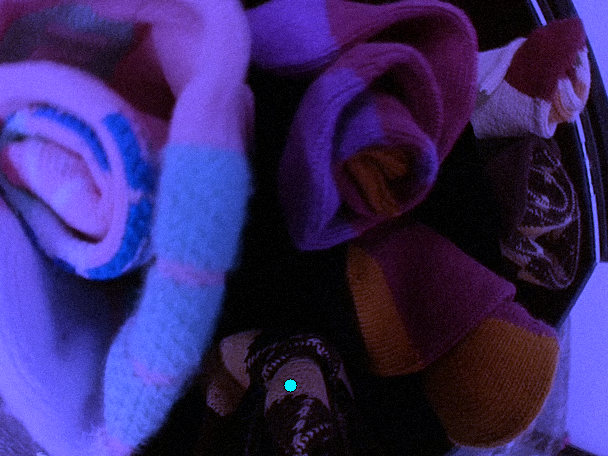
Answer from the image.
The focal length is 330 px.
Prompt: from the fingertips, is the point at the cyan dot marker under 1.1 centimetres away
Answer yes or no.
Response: No.

